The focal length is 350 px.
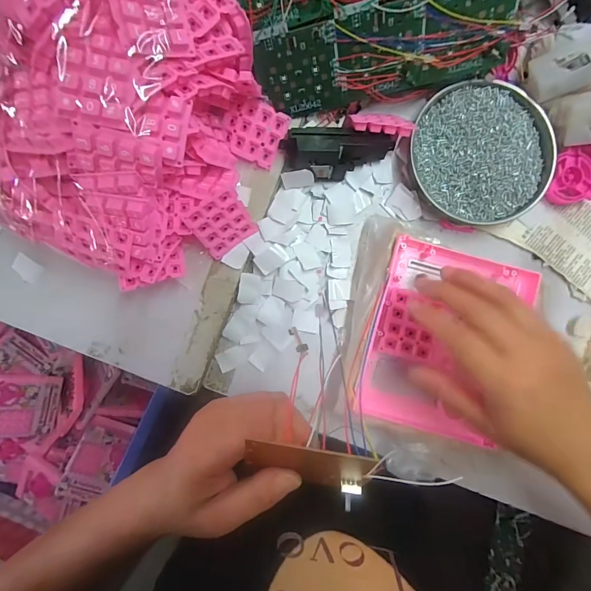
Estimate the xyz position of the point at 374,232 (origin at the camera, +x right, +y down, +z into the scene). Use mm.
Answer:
(76, -60, 333)

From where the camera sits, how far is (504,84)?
32.9cm

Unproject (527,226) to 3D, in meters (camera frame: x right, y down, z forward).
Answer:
(0.235, -0.070, 0.351)

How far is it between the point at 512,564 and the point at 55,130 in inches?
40.98

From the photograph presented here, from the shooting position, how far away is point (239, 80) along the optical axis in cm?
27.9

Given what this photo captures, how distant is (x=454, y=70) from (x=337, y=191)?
14.6 cm

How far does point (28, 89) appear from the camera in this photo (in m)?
0.244

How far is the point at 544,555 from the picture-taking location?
75.8 centimetres

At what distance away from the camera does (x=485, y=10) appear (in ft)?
0.913

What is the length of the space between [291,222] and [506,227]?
0.710ft

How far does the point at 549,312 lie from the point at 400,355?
0.173 meters

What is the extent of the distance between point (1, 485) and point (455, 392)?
1.085 m

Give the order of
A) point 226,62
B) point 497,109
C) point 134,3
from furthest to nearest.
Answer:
1. point 497,109
2. point 226,62
3. point 134,3

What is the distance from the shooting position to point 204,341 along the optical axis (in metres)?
0.335

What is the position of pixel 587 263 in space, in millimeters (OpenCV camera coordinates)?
(291, -32, 347)

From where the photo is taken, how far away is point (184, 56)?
0.250m

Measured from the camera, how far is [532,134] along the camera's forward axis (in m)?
0.336

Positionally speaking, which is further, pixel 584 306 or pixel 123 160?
pixel 584 306

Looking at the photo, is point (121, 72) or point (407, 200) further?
point (407, 200)

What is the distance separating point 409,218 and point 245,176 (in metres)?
0.168

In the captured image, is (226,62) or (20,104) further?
(226,62)

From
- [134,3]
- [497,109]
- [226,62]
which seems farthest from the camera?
[497,109]

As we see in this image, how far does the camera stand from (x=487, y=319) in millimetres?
234
